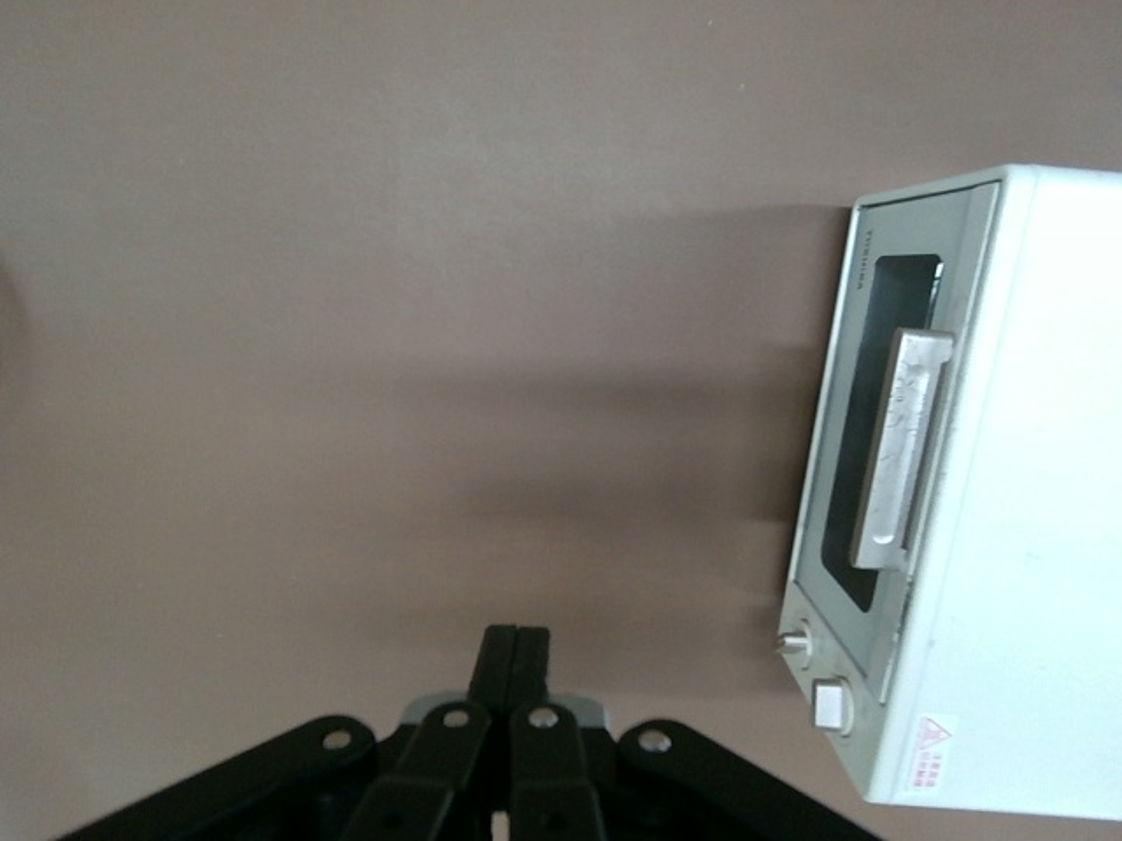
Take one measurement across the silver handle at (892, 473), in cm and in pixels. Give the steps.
Real size ≈ 13.4 cm
Edges: (871, 569), (926, 329)
Size in pixels = √((926 − 871)² + (569 − 329)²) = 246 px
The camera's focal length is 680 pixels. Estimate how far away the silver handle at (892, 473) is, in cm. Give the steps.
Depth = focal length × real size / size in pixels = 680 × 13.4 / 246 = 37.0 cm
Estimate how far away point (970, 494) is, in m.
0.348
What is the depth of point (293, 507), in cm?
56.4
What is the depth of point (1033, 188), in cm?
31.3
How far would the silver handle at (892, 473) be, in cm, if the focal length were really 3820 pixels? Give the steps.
Depth = focal length × real size / size in pixels = 3820 × 13.4 / 246 = 208.1 cm
